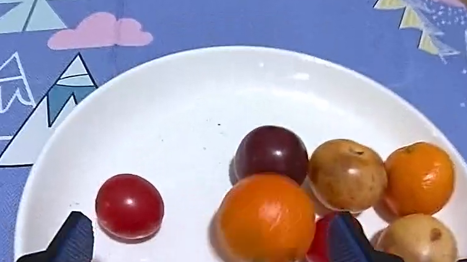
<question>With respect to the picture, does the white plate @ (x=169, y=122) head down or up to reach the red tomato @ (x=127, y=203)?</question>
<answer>down</answer>
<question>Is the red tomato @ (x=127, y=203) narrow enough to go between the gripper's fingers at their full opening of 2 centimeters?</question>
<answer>No</answer>
